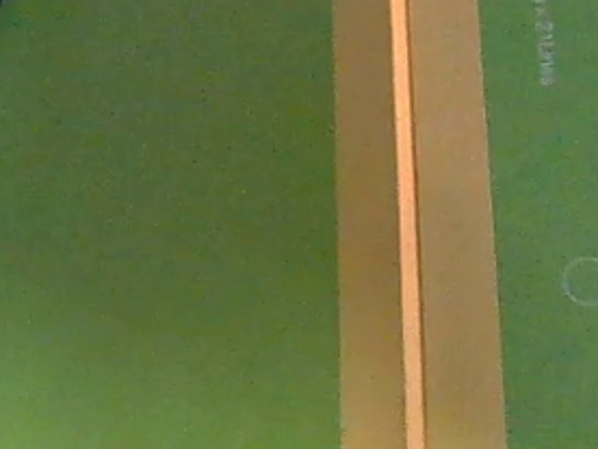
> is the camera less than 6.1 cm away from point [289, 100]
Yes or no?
No.
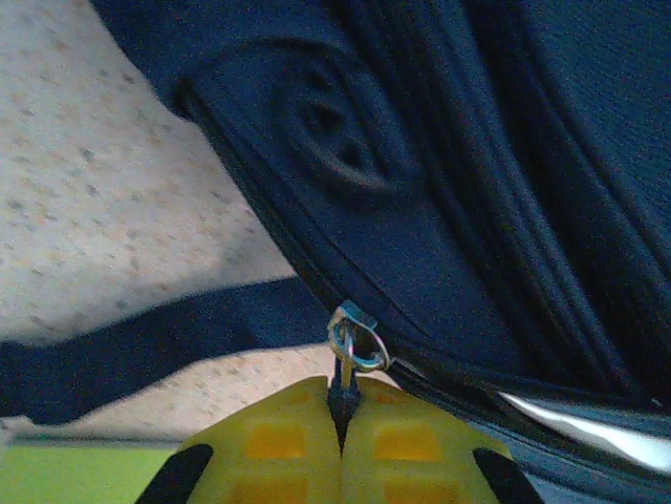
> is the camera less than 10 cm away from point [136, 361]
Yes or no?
No.
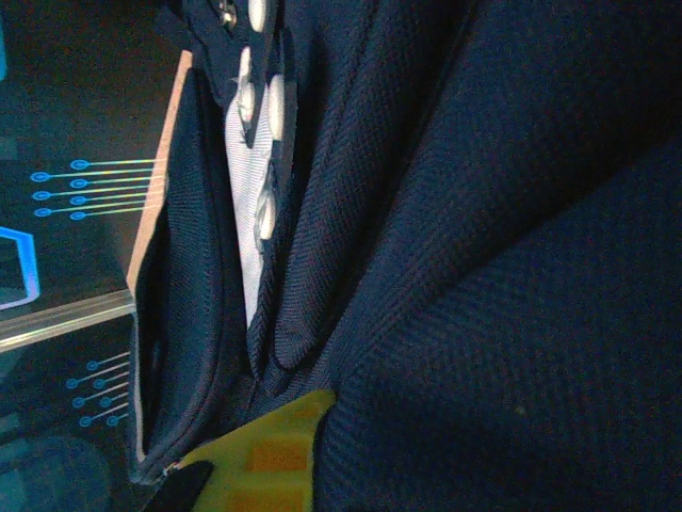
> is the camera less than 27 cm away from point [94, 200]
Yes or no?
No.
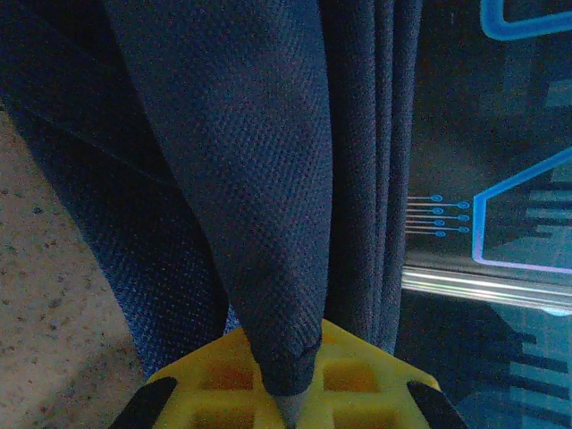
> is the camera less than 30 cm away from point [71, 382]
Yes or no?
Yes.
